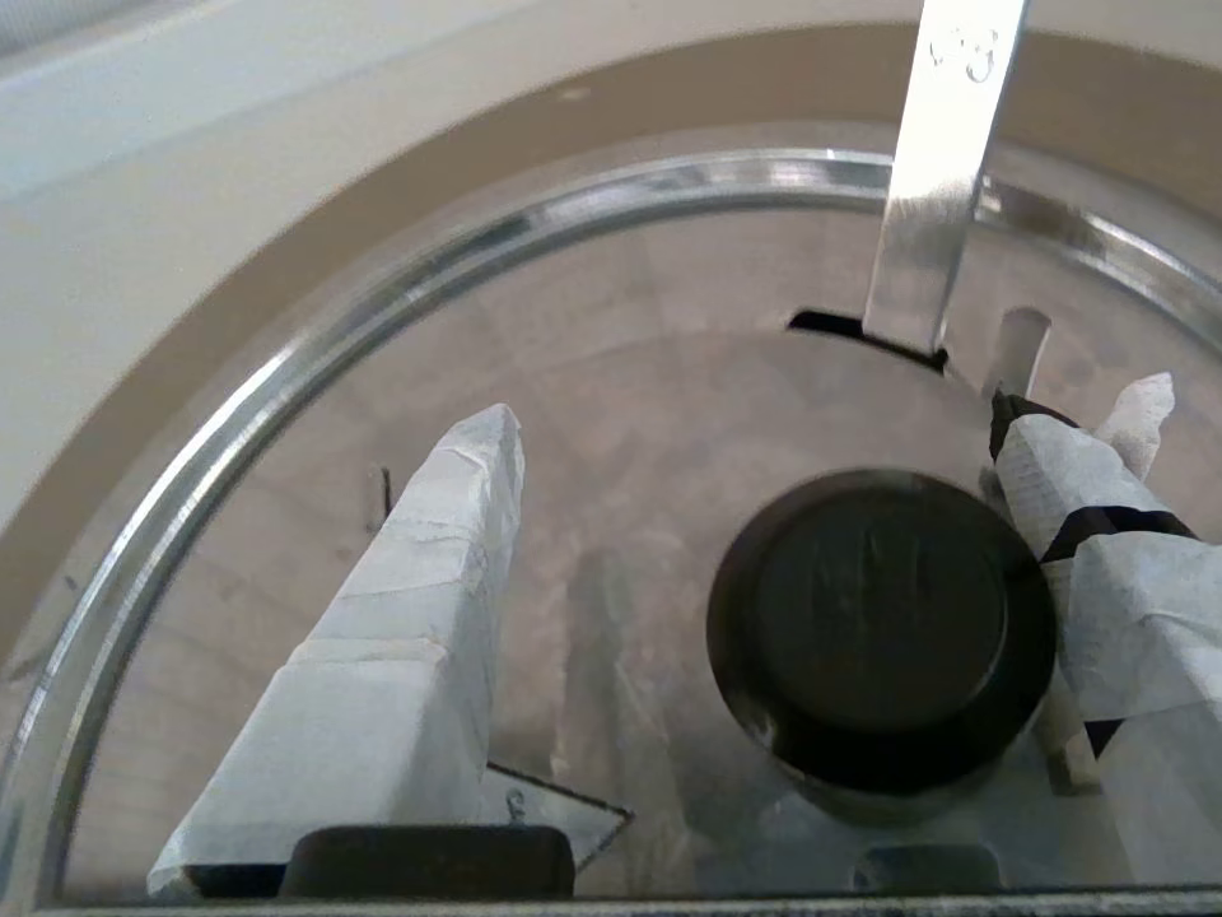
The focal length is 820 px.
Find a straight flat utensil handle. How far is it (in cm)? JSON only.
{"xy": [946, 167], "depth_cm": 13.6}
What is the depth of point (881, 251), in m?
0.150
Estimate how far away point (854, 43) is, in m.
0.195
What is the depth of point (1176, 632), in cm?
7.9
